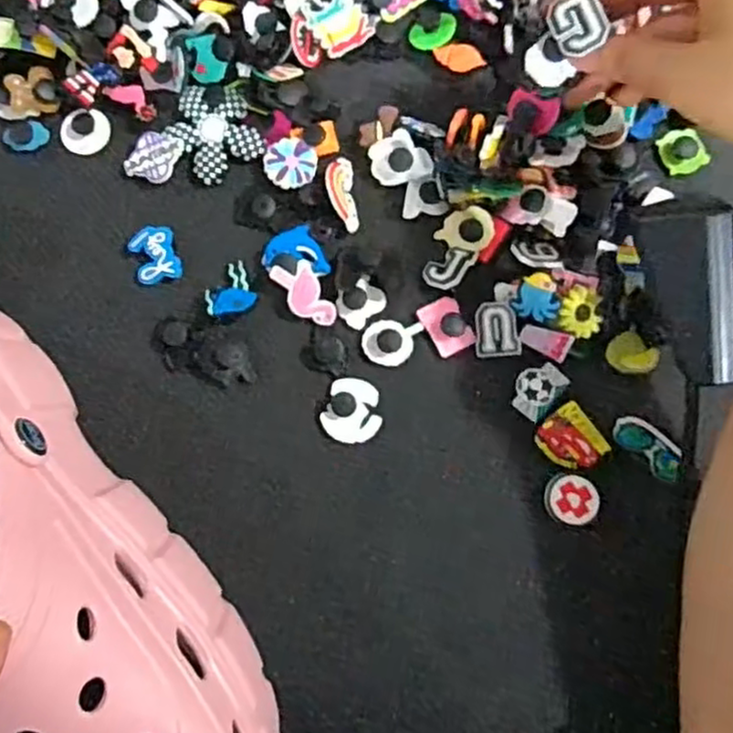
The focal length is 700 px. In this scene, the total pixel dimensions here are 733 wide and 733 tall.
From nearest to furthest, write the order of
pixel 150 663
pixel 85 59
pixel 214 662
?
pixel 150 663
pixel 214 662
pixel 85 59

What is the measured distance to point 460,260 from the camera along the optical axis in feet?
1.119

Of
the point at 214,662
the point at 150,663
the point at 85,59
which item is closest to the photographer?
the point at 150,663

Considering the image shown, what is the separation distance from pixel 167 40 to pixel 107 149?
63 mm

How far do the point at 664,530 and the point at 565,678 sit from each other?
0.079 metres

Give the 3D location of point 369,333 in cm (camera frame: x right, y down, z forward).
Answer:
(0.0, -1.7, 33.6)

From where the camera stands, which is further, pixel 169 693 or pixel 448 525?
pixel 448 525

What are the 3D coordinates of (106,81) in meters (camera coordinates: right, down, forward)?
(-0.133, -0.146, 0.335)

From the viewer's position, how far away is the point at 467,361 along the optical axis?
1.125ft

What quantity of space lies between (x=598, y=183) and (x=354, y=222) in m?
0.123

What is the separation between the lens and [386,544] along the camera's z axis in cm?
34.5

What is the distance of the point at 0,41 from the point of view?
32.0 cm

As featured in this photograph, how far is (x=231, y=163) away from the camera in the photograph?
341 mm

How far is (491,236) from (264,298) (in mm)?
112

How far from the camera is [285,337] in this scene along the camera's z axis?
33.5 centimetres

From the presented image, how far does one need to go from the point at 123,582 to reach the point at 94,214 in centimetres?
18.6

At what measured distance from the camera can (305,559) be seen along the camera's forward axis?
334mm

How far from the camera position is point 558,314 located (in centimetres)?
33.5

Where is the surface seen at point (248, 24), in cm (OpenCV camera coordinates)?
(-5.9, -17.2, 33.5)

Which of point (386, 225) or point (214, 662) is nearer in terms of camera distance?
point (214, 662)

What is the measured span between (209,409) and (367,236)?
114 millimetres

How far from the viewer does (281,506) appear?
0.331 metres

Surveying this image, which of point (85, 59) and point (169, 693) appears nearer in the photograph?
point (169, 693)
